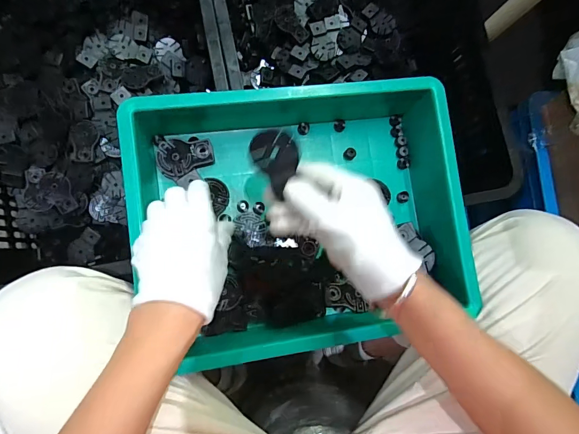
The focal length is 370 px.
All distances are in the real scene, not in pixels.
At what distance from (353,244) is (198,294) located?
12.8 cm

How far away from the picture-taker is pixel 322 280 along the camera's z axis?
434 mm

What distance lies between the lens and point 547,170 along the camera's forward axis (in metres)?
0.592

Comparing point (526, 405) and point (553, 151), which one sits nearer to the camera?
point (526, 405)

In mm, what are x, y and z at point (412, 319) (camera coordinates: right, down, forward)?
(99, 82, 296)

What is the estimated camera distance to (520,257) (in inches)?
14.58

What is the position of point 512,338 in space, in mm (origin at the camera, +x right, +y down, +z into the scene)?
(216, 118, 358)

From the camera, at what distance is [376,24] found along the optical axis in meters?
0.618

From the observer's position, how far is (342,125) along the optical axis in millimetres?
464

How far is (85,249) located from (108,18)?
1.300 feet

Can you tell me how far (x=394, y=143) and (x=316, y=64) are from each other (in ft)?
0.715

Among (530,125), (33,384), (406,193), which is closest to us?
(33,384)

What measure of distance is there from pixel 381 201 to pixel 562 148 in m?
0.436

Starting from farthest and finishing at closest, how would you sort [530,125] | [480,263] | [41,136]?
[530,125]
[41,136]
[480,263]

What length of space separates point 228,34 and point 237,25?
0.171 meters

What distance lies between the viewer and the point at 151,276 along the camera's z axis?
30.4cm

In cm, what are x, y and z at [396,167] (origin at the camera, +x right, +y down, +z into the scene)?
(13.7, -6.4, 47.2)

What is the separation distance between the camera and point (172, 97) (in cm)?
37.2

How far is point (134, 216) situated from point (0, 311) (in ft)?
0.436

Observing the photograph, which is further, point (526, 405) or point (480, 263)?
point (480, 263)

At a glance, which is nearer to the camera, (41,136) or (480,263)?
(480,263)

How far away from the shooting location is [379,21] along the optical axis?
619mm

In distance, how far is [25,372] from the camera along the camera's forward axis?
32.0cm
